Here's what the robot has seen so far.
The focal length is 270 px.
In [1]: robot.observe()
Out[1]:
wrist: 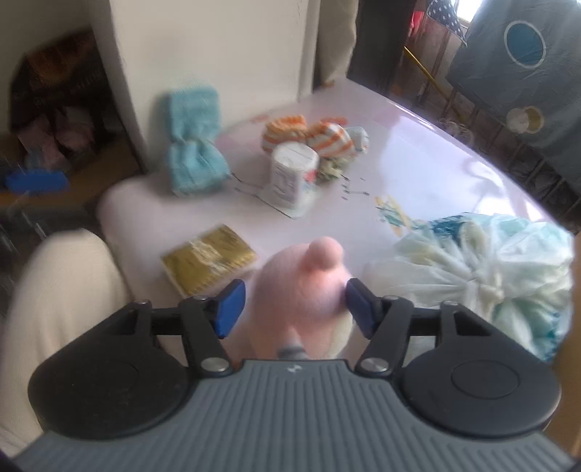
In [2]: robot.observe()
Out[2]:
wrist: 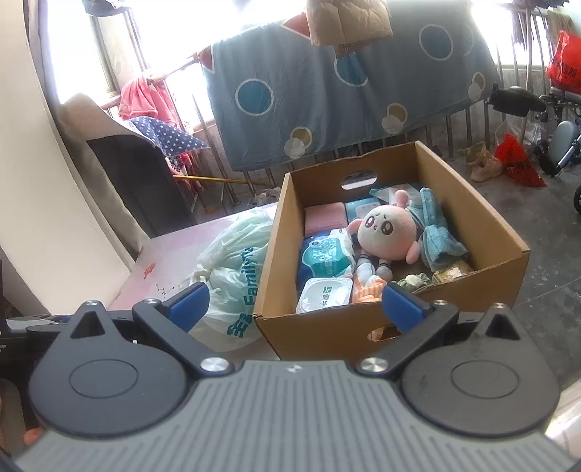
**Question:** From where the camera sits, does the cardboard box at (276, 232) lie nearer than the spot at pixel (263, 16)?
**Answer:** Yes

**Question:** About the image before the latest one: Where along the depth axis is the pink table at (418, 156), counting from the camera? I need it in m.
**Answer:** Roughly 0.388 meters

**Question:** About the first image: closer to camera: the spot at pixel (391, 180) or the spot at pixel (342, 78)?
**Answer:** The spot at pixel (391, 180)

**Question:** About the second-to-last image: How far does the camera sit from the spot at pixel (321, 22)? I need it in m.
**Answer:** Roughly 0.418 meters

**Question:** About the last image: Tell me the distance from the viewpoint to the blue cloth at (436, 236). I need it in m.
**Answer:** Roughly 0.349 meters

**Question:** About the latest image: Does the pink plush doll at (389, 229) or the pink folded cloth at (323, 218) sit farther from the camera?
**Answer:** The pink folded cloth

